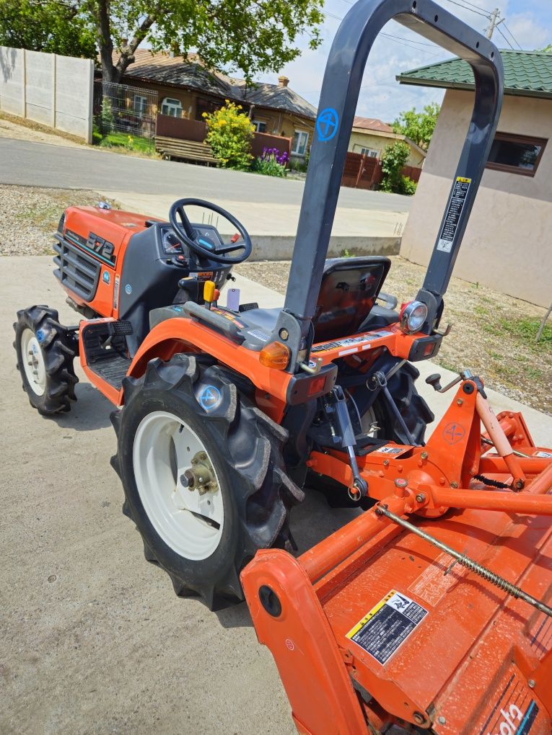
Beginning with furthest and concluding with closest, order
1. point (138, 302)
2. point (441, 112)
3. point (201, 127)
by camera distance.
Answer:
point (201, 127), point (441, 112), point (138, 302)

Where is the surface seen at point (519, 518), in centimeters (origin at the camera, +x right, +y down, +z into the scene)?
(95, 59, 204)

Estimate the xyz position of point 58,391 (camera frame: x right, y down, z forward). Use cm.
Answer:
(-125, 14, 301)

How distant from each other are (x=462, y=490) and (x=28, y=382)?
2654mm

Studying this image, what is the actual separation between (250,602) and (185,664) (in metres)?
0.58

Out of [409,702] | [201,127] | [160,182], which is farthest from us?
[201,127]

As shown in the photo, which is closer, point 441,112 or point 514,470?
point 514,470

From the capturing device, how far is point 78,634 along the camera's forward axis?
1957mm

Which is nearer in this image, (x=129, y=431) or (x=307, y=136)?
(x=129, y=431)

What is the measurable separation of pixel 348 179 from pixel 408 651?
2987 cm

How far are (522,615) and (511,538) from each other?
33cm

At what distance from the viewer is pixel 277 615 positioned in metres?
1.49

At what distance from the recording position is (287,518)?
184 centimetres

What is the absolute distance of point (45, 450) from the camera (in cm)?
292

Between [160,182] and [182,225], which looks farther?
[160,182]

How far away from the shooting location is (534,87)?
27.2ft

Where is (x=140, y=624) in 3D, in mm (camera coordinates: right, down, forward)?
(-527, 1000, 2035)

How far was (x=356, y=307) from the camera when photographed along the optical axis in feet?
7.98

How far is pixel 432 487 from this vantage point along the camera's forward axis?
189 cm

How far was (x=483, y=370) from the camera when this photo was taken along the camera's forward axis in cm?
564

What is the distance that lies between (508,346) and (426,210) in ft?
15.5

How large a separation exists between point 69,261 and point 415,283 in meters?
6.48

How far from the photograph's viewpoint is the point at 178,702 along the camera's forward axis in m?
1.79
